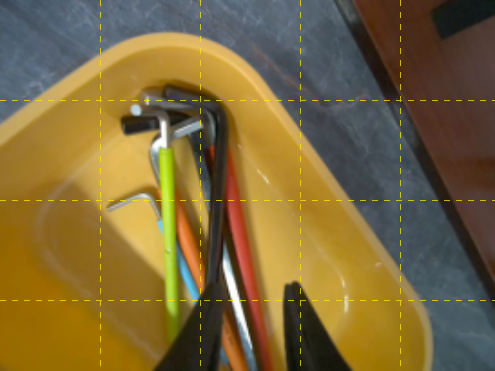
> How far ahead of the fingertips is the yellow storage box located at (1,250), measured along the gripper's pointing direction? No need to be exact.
Around 2 cm to go.
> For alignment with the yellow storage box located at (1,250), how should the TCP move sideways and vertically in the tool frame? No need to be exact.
That's 12 cm to the left and 0 cm up.
